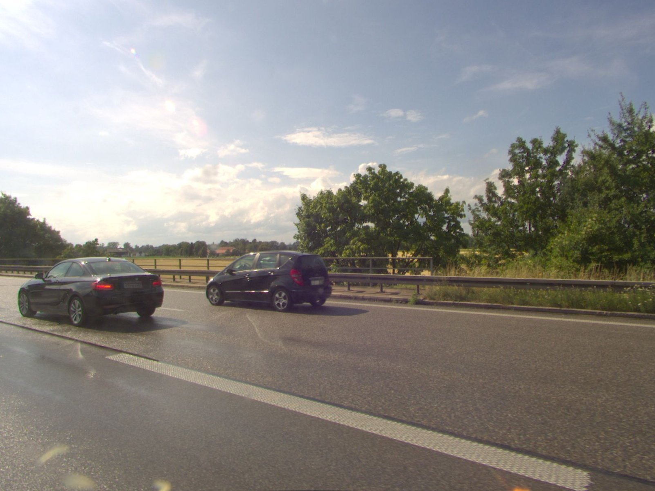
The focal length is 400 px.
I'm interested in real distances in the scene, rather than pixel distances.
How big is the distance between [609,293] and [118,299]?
11.5m

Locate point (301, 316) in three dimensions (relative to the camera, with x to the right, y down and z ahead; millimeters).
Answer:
(-640, 1646, 9601)

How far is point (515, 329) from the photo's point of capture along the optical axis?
8087 millimetres

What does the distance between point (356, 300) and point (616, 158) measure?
1058 centimetres

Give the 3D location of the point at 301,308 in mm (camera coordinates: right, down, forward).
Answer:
(-652, 1506, 9976)

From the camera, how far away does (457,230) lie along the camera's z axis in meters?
23.9

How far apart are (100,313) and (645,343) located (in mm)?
9946

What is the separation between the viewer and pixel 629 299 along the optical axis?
9993 mm

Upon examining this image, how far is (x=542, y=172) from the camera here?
764 inches

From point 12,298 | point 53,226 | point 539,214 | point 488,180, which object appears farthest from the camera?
point 53,226

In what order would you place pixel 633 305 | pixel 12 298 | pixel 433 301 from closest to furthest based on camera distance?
pixel 633 305, pixel 433 301, pixel 12 298

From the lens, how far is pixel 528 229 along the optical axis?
1789 centimetres

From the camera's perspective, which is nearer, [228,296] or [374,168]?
[228,296]

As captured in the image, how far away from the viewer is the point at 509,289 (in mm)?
11626

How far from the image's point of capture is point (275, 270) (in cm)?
1054

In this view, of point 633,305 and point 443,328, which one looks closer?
point 443,328

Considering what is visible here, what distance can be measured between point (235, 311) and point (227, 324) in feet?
6.83

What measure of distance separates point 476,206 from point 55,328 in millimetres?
19239

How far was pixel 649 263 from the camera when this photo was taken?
42.9ft

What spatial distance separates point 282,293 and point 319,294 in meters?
1.06

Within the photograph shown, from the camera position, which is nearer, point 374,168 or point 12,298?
point 12,298

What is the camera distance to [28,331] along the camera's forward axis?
7797 millimetres

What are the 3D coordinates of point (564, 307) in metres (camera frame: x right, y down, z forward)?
(6.06, 1.54, 10.57)
